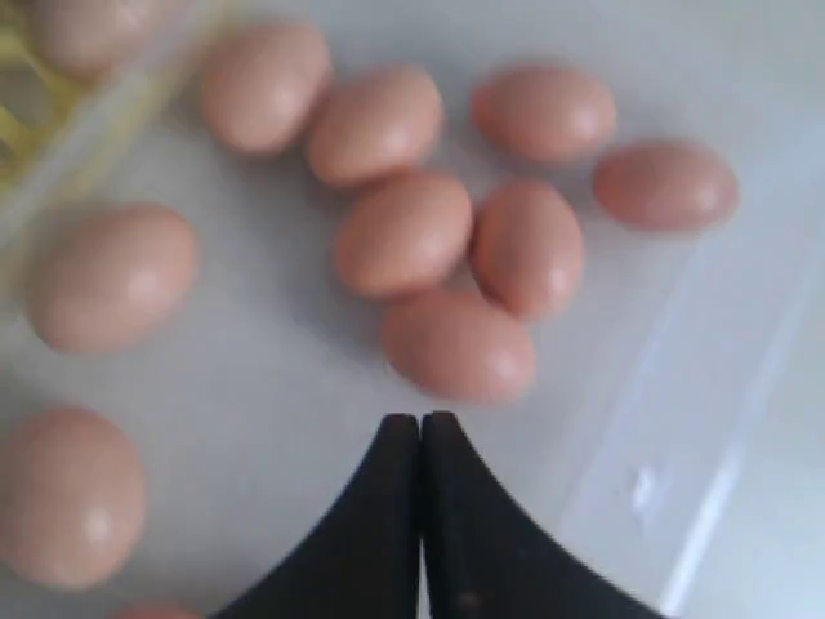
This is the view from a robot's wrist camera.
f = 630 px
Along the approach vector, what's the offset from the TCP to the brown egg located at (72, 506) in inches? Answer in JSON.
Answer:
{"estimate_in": 2.1}
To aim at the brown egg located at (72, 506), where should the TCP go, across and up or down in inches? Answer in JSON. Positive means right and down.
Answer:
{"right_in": -3.9, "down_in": 2.0}
